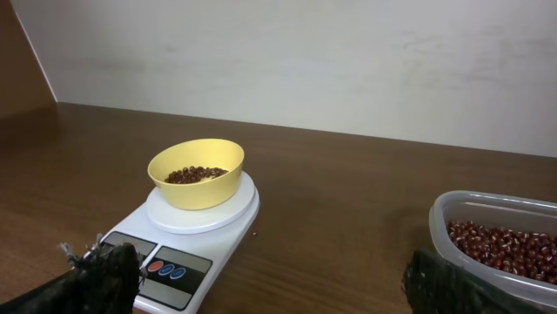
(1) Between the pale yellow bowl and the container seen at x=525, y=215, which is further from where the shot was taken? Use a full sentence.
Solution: Out of the container seen at x=525, y=215 and the pale yellow bowl, the one further from the camera is the pale yellow bowl.
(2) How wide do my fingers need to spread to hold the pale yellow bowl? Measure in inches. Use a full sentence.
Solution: In reality, the pale yellow bowl is 4.5 inches wide.
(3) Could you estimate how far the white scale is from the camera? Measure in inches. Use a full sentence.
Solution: The range from the camera to the white scale is 12.6 inches.
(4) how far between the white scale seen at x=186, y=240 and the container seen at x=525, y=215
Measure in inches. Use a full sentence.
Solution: Going straight from the white scale seen at x=186, y=240 to the container seen at x=525, y=215 covers 13.9 inches.
